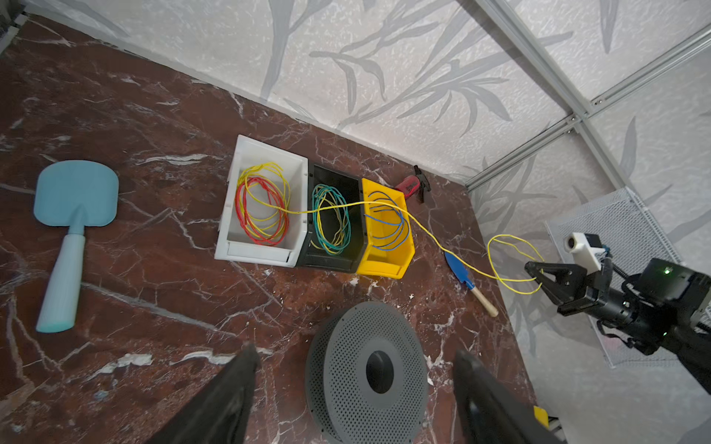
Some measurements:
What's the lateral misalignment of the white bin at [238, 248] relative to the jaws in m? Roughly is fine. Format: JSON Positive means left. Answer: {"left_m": 0.17}
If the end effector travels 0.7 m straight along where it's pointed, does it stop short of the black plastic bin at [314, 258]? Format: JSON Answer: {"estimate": false}
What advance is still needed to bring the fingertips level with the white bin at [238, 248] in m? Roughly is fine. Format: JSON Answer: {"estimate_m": 0.25}
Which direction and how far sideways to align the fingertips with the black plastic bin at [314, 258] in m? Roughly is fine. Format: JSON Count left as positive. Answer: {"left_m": 0.06}
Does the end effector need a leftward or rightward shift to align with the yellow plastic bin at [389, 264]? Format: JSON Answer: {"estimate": "right"}
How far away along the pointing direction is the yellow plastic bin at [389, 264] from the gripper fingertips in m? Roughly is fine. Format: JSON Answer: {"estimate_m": 0.36}
